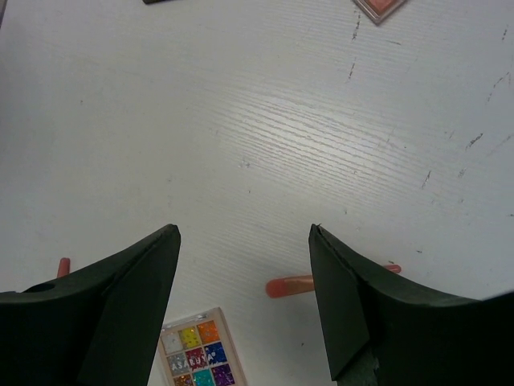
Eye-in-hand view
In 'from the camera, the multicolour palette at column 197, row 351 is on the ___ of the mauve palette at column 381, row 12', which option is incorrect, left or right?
right
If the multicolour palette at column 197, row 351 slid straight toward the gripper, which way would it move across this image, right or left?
right
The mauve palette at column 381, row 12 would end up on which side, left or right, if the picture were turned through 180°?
left
